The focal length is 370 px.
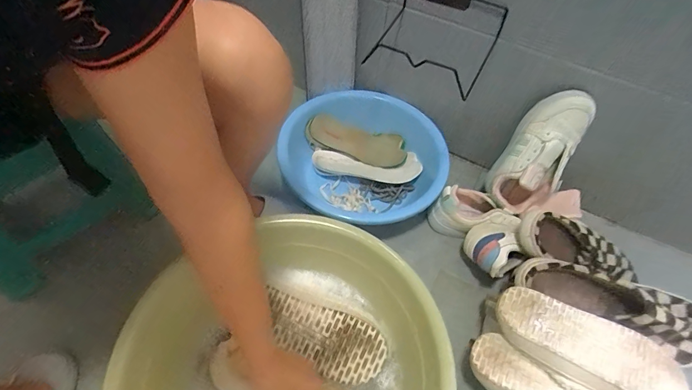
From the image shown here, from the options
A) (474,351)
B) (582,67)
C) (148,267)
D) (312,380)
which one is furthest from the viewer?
(148,267)

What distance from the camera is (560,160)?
25.73 inches

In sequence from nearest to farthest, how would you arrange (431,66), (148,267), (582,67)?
(582,67)
(148,267)
(431,66)

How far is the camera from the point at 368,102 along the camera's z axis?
832mm

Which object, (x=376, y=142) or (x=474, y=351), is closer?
(x=474, y=351)

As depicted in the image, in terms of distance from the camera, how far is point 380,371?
55.6 cm

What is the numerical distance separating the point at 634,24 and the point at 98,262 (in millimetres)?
917

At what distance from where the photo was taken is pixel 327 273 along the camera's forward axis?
0.635m

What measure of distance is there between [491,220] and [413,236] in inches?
5.99

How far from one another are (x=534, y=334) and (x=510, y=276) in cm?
17.1

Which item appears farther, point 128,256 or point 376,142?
point 376,142

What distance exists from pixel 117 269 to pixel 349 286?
1.398ft

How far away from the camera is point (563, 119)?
636 millimetres

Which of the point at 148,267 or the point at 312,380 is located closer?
the point at 312,380

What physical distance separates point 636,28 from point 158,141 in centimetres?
60.8

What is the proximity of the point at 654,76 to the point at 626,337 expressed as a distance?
0.394 m

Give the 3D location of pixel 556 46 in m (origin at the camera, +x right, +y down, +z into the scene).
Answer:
(0.342, -0.240, 0.606)

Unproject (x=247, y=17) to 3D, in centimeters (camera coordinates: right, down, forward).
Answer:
(-9.3, -16.8, 35.2)

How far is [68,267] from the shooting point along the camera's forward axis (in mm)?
657

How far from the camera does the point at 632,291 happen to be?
54.2 centimetres

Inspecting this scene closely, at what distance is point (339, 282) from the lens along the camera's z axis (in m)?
0.628

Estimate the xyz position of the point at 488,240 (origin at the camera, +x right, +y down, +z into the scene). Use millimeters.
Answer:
(251, 80, 660)

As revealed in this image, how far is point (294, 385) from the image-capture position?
46.1cm
